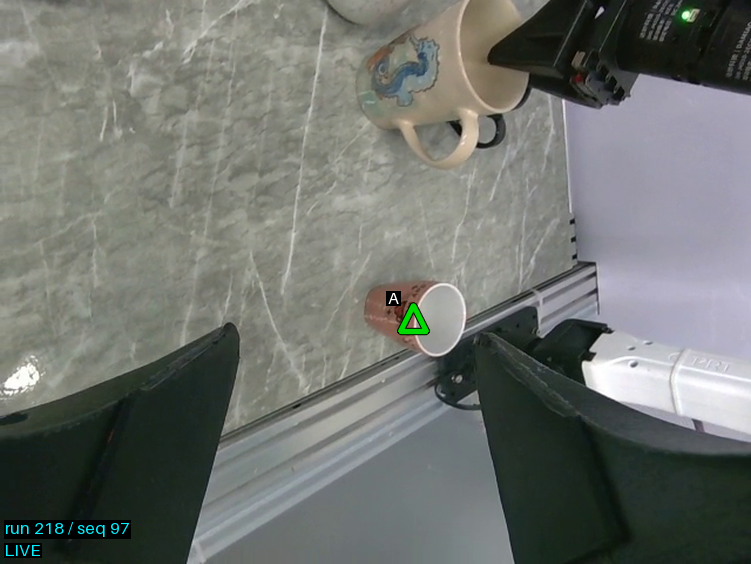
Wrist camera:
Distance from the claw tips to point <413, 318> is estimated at 0.253 m.
